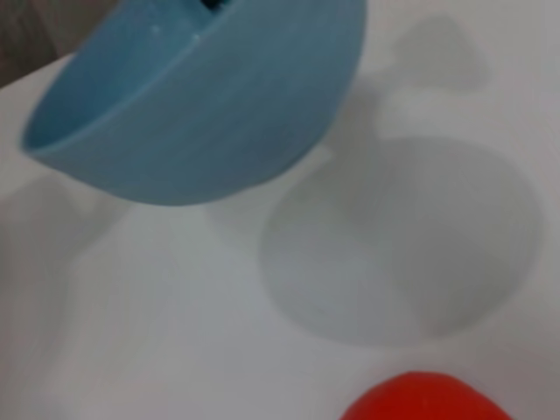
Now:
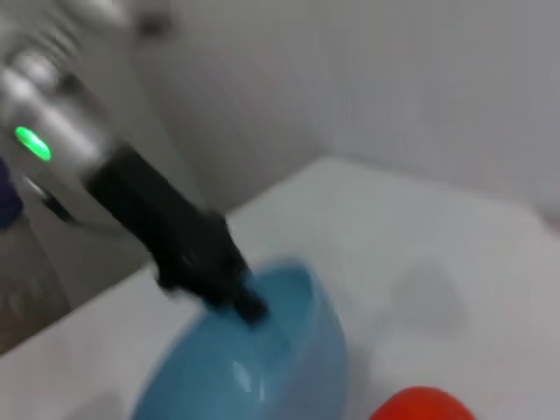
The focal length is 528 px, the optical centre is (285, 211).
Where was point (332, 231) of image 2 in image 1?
out of view
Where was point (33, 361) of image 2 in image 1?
[0, 113]
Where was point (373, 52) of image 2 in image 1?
out of view
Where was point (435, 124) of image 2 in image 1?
out of view
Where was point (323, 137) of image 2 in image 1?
out of view
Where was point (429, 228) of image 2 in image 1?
out of view
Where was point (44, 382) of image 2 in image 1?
[11, 140]
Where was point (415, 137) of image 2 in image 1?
out of view
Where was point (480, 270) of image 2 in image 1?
out of view
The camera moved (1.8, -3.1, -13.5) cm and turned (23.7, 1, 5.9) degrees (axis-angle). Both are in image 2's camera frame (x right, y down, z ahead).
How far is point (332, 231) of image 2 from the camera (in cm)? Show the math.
Same point in image 1: out of view, so can't triangulate
Estimated depth ≈ 65.2 cm
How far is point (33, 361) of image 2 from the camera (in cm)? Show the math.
Same point in image 1: (0, 113)
Lens distortion: small
With the camera's turn undone = (0, 113) rotated by (-23.7, -1, -5.9) degrees = (-16, 366)
Shift in x = -16 - 33 = -49 px
Pixels from centre = -16 - 285 = -301 px
Depth = (focal length * move right - pixels from centre * move ahead) / shift = (528 * 1.8 - (-301) * (-13.5)) / (-49) = (950.4 - 4063.5) / (-49) = -3113.1 / (-49) = 63.5 cm
